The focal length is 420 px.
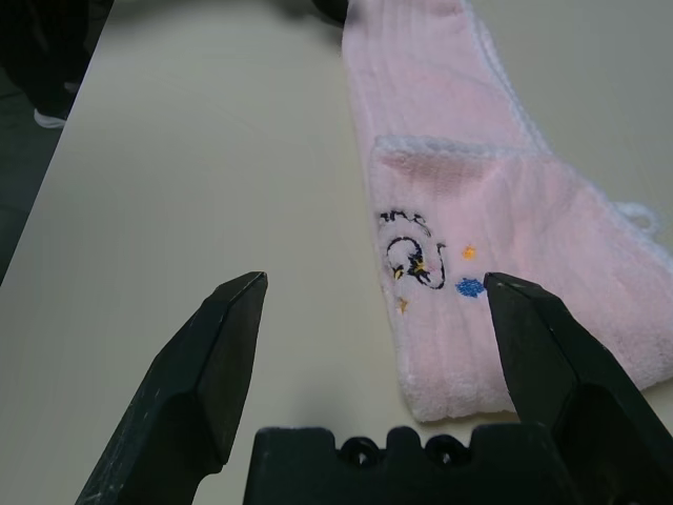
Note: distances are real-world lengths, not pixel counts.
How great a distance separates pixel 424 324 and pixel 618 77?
12.21 inches

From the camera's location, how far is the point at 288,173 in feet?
0.831

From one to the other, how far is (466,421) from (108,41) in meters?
0.379

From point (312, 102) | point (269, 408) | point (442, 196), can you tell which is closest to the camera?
point (269, 408)

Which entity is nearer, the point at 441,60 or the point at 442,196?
the point at 442,196

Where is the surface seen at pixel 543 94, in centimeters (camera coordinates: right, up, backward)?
(16.5, 12.3, -31.8)

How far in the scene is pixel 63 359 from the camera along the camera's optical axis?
0.178 meters

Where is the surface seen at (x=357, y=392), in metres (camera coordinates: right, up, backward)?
(0.011, -0.059, -0.176)

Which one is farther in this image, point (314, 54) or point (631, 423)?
point (314, 54)

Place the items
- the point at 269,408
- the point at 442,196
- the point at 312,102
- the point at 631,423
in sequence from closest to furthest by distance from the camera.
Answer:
the point at 631,423
the point at 269,408
the point at 442,196
the point at 312,102

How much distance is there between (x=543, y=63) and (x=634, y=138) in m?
0.102

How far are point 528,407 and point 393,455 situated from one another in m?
0.050

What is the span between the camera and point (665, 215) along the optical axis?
9.71 inches

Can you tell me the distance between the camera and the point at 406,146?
22.4 centimetres

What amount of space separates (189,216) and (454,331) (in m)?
0.151

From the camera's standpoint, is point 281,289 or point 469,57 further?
point 469,57

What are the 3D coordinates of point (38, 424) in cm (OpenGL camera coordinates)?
(-11.5, -6.8, -16.2)

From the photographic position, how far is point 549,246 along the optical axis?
0.660 ft

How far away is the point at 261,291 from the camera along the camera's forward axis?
0.405 ft

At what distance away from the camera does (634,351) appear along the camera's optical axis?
0.173 m

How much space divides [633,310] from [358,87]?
0.221 metres

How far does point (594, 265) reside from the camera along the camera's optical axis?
0.635ft

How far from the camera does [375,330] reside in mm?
194
